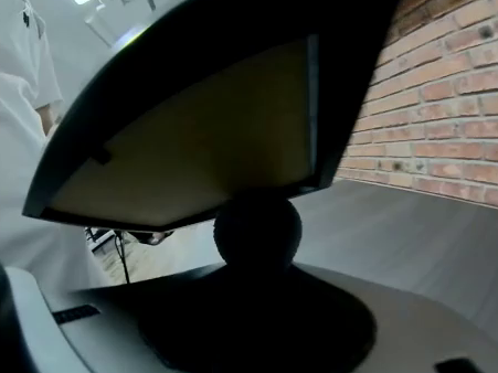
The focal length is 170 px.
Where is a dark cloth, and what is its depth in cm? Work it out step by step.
Position in the image: (257, 226)
Opposite edges: (245, 268), (270, 194)
Size in the image = √((270 - 245)² + (268 - 194)²) = 78 px
Real size ≈ 3.7 cm
Distance from the camera = focal length × real size / size in the image = 170 × 3.7 / 78 = 8.1 cm
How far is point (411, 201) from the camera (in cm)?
44.0
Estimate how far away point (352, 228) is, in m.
0.41
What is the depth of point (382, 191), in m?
0.59
